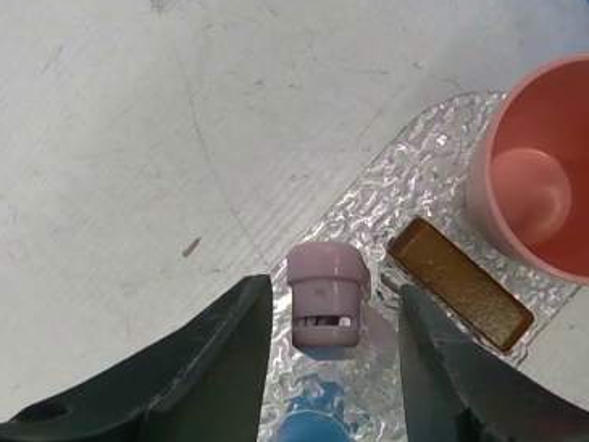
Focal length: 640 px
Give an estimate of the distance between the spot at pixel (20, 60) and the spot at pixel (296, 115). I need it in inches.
5.8in.
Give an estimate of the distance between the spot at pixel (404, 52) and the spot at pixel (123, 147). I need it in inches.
6.0in.
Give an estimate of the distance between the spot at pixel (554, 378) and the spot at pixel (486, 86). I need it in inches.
5.9in.
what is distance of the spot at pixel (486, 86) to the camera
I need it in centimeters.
31.6cm.
